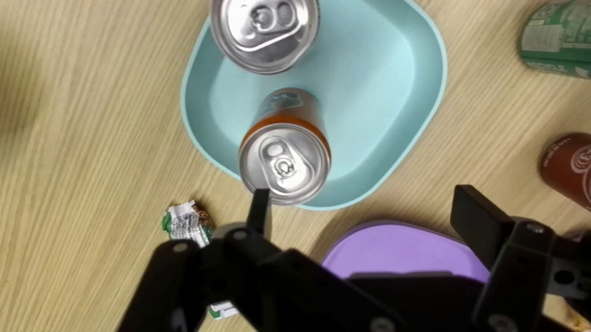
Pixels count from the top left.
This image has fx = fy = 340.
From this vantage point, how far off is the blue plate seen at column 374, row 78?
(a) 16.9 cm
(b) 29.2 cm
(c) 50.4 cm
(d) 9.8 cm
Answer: (b)
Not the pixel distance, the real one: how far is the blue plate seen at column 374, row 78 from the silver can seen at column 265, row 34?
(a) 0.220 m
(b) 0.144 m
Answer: (b)
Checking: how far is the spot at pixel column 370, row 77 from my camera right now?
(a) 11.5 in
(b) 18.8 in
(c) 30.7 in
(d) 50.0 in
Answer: (a)
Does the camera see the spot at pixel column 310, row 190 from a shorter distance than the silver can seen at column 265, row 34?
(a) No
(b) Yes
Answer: (a)
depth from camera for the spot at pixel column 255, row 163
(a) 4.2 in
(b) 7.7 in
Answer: (b)
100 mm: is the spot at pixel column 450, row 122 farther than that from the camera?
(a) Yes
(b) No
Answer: (a)
